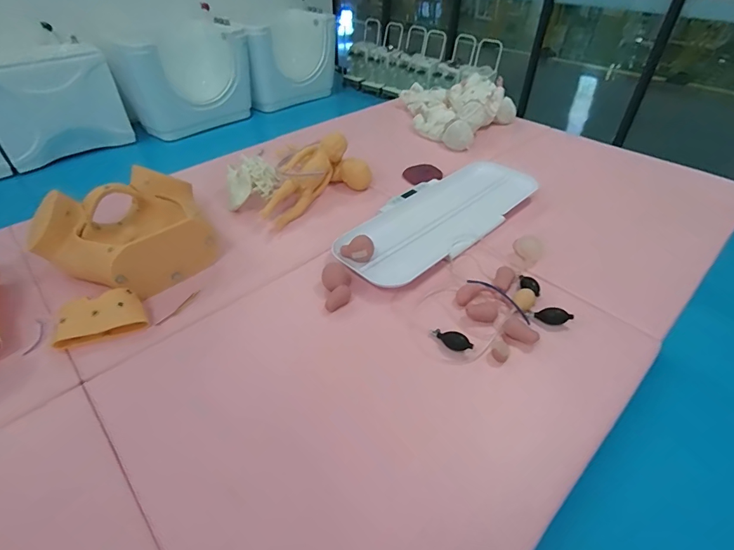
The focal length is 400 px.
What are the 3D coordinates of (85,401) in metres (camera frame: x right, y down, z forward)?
(-0.571, 0.257, 0.810)

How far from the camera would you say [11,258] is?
1034 millimetres

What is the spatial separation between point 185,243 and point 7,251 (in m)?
0.469

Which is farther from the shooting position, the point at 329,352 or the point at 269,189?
the point at 269,189

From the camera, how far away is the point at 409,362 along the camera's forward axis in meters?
0.897

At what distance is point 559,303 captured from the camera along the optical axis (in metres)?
0.980

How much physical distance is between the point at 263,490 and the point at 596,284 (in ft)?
3.007

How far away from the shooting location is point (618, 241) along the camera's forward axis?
1.201 meters

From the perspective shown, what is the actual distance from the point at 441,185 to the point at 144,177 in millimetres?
907

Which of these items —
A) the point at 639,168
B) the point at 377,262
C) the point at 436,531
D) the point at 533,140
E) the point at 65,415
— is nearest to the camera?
the point at 436,531

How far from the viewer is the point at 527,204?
1.314m

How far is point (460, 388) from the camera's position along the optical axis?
842 millimetres

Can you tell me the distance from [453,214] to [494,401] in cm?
60.9

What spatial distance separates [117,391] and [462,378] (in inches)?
28.47

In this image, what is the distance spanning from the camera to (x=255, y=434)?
2.813 ft

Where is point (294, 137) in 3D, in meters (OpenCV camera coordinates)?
(-0.300, -0.567, 1.642)

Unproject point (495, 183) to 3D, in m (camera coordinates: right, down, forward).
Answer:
(0.432, -0.308, 1.342)

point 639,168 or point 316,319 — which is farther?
point 639,168

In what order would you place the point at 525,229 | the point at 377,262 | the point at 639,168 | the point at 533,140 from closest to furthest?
the point at 377,262 → the point at 525,229 → the point at 639,168 → the point at 533,140

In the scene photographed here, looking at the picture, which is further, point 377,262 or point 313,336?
point 377,262

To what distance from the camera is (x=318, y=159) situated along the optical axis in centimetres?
131.6

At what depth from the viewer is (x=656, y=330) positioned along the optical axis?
0.914 meters

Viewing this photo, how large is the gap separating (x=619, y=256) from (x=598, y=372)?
45.8 cm
